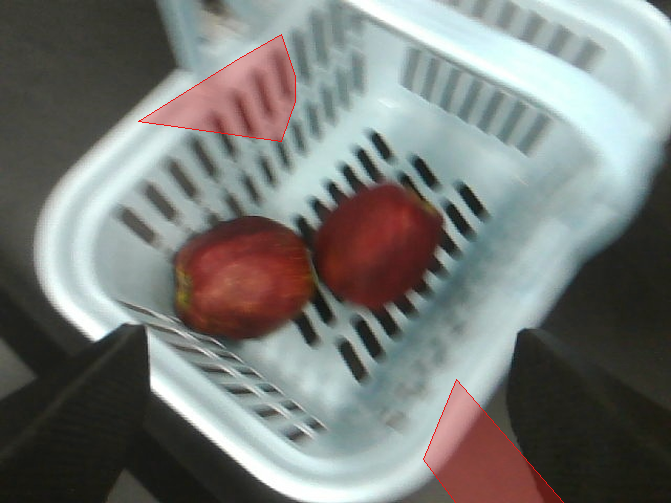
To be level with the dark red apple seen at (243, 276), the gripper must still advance 16 centimeters.
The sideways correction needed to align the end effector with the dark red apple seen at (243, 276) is 5 centimeters to the left.
